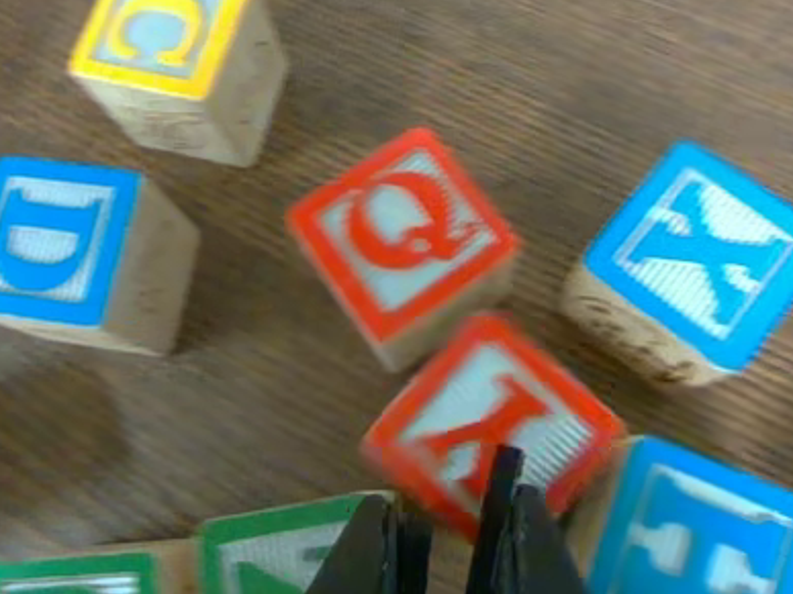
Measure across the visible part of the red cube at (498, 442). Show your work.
Real span ~ 3.1 cm
Opposite edges: (417, 373), (570, 505)
Span in pixels = sqrt((570 - 417)**2 + (505 - 373)**2) = 202 px
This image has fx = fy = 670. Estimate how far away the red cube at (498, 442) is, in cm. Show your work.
Depth = focal length * real span / span in pixels = 670 * 3.1 / 202 = 10.3 cm
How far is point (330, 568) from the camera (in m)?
0.068
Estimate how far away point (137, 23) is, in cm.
13.2
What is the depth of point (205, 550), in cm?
10.3
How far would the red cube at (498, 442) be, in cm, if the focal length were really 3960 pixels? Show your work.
Depth = focal length * real span / span in pixels = 3960 * 3.1 / 202 = 60.8 cm
